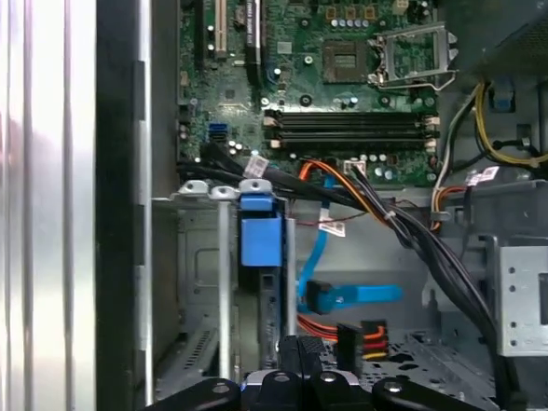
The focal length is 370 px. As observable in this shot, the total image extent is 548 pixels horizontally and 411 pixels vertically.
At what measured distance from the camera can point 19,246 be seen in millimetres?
360

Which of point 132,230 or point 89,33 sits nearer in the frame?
point 132,230

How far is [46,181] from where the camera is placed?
0.363 m

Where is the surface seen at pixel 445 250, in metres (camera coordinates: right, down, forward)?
(0.125, 0.033, 0.269)

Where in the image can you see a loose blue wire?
(340, 297)

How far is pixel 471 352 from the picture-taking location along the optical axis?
0.297 metres

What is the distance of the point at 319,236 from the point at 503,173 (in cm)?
14.1

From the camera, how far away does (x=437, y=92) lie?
36.1 centimetres

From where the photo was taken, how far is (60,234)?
361 millimetres

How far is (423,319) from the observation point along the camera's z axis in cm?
36.0

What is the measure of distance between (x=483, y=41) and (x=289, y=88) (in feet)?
0.534

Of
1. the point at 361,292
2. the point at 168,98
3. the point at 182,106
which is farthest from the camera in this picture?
the point at 182,106

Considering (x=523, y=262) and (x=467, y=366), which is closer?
(x=523, y=262)

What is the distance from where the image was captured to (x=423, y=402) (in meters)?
0.105

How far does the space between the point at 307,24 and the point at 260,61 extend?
0.098m

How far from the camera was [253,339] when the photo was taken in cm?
20.7

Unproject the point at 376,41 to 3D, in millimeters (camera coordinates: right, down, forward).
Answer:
(98, -155, 351)

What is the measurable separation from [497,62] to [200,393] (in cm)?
32.6
